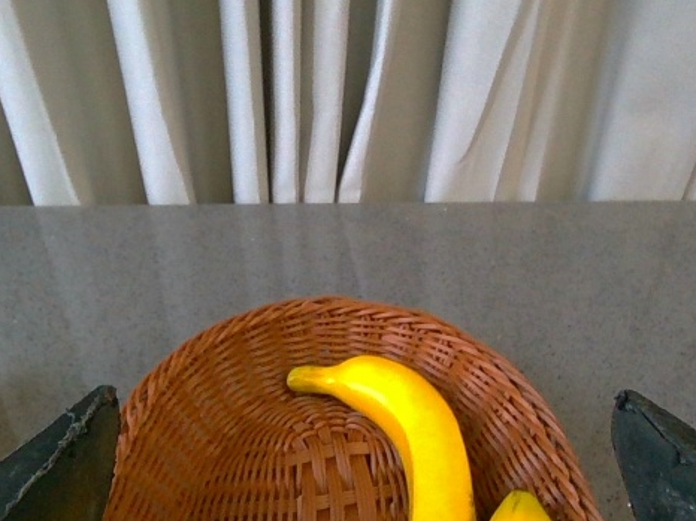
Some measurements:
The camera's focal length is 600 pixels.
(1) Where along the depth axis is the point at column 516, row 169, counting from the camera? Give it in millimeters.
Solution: The point at column 516, row 169 sits about 642 mm away.
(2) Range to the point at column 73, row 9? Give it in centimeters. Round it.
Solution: Close to 57 cm.
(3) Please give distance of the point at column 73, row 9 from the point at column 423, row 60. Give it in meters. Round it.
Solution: Best guess: 0.35 m.
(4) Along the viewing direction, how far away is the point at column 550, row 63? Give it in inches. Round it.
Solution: Around 23 in.
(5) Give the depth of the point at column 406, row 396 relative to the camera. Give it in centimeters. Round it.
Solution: The camera is 34 cm from the point at column 406, row 396.
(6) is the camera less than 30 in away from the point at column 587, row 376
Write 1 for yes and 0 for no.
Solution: 1
